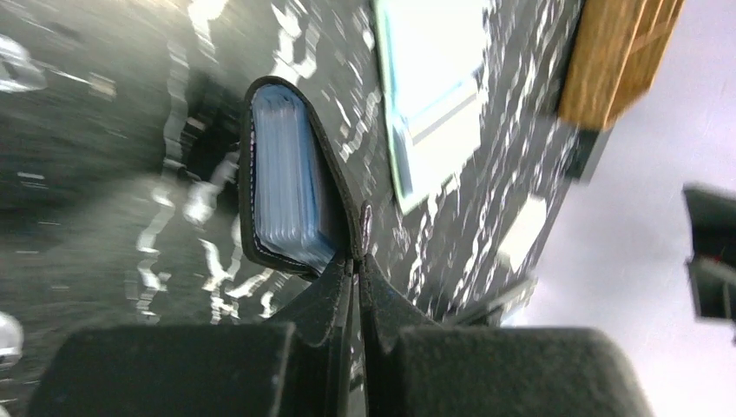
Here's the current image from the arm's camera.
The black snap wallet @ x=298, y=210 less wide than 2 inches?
Yes.
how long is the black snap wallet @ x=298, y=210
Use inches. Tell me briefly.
around 3 inches
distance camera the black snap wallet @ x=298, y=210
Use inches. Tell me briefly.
That's 5 inches.
